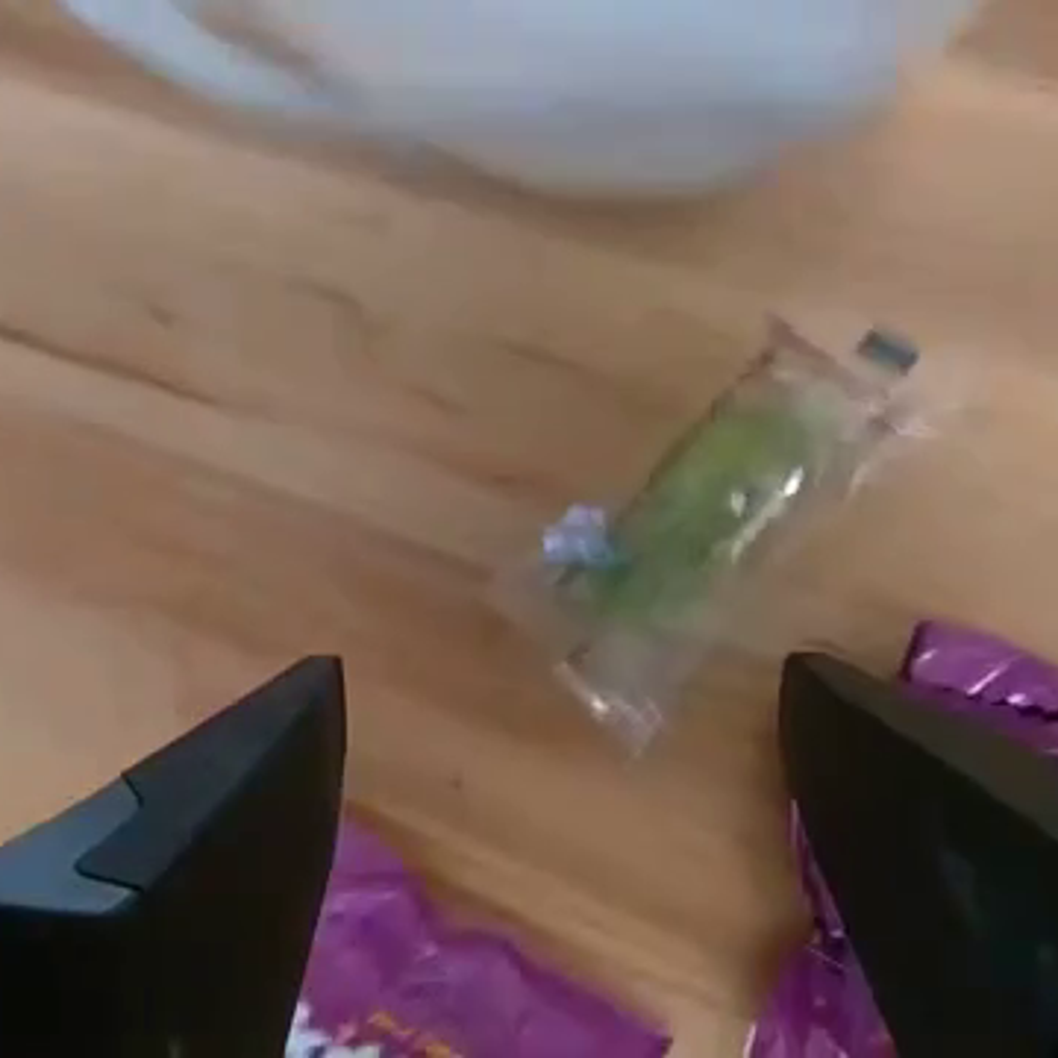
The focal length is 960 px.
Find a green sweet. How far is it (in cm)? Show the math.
Location: (712, 515)
Opposite edges: (563, 678), (826, 354)
Apparent span = sqrt((826 - 563)^2 + (678 - 354)^2) = 417 px
Physical span ≈ 7.1 cm
Depth = focal length * physical span / apparent span = 960 * 7.1 / 417 = 16.3 cm
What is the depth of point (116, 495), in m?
0.18
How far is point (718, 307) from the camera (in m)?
0.16
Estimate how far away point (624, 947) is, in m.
0.17
